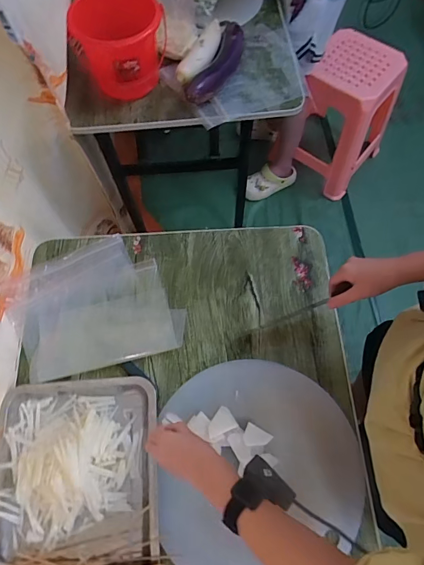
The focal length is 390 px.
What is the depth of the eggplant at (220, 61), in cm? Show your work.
Opposite edges: (240, 27), (194, 103)
Actual span ≈ 22.0 cm
Span in the image = √((240 - 194)² + (103 - 27)²) = 89 px
Distance from the camera = focal length × actual span / span in the image = 390 × 22.0 / 89 = 96.4 cm
